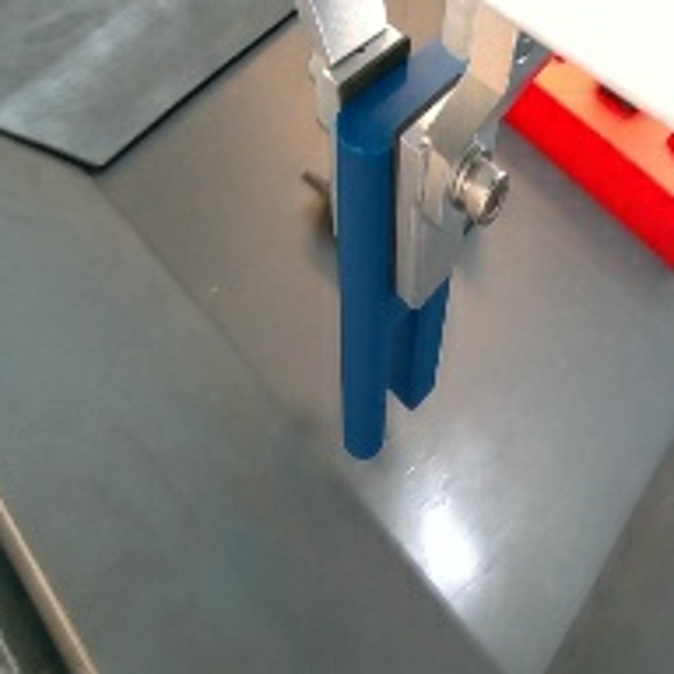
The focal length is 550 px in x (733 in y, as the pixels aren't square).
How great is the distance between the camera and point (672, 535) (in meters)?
0.334

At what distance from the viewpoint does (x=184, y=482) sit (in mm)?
314

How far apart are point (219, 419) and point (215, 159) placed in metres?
0.243

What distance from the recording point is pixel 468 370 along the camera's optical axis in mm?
429

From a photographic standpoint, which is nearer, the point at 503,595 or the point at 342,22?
the point at 342,22

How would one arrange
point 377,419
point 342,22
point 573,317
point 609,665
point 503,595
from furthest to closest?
point 573,317 → point 503,595 → point 609,665 → point 377,419 → point 342,22

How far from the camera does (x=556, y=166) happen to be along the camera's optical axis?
50.6cm

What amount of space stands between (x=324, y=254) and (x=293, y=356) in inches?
3.17

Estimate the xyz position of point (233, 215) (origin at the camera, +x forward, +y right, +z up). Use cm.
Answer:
(50.9, -9.4, 8.3)

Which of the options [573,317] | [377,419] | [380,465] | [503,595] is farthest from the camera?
[573,317]

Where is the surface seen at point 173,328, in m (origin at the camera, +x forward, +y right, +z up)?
(0.418, -0.122, 0.005)

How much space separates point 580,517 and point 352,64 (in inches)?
13.20

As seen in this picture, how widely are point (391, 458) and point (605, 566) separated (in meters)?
0.156

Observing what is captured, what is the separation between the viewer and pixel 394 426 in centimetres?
41.5

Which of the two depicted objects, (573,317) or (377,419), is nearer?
(377,419)

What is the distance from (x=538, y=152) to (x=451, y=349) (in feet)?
0.617

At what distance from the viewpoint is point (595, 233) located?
473 millimetres

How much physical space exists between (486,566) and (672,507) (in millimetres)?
126

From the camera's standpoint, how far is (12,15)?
0.508 metres

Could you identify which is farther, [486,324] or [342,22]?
[486,324]

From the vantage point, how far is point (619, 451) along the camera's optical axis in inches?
15.46

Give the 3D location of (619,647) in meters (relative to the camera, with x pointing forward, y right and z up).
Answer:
(0.310, 0.167, -0.138)

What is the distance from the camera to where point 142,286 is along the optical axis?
0.438 m
